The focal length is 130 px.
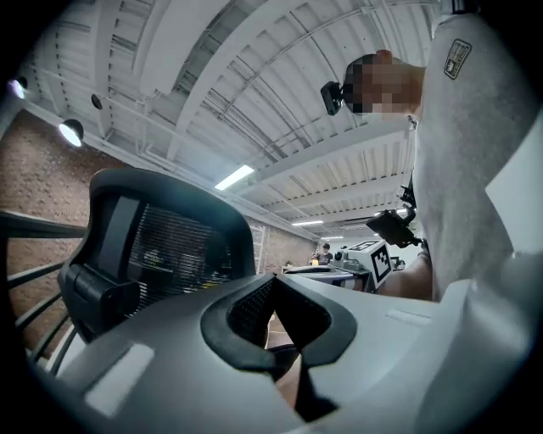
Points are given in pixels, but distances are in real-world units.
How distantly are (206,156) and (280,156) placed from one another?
165.5 cm

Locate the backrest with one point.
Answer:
(162, 255)

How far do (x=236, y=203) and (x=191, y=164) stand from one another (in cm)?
174.7

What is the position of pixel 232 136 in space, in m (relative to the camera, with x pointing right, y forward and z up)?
(-0.723, 2.037, 1.393)

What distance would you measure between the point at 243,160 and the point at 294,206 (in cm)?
216.9

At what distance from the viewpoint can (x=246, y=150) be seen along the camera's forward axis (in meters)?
2.36

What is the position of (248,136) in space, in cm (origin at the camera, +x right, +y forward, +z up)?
(-44.4, 204.7, 135.9)

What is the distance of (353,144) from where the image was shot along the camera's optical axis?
5.163 ft

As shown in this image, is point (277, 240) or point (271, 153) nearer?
point (271, 153)

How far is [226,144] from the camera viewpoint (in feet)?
7.32

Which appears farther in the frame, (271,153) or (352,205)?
(352,205)

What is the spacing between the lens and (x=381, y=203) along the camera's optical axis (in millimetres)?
3515

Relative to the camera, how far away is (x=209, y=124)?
1.78 m

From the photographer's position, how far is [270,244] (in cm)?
502.8

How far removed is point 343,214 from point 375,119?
3556mm

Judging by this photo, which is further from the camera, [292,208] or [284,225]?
[284,225]

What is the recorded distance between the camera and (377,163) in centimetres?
211.2

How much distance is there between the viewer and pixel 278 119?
1690mm
